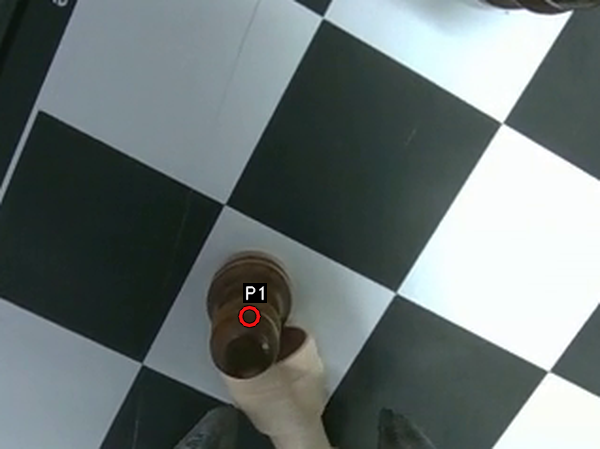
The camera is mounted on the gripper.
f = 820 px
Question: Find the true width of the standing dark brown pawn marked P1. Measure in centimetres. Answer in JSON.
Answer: {"result_cm": 1.2}

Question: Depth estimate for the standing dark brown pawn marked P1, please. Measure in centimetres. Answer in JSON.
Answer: {"result_cm": 12.9}

